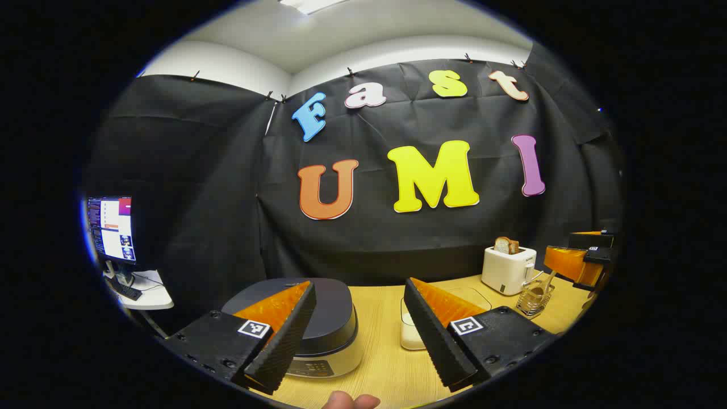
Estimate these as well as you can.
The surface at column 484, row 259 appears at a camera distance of 53.0 centimetres.
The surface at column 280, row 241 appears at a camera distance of 82.1 centimetres.
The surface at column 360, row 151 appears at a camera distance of 74.6 centimetres.
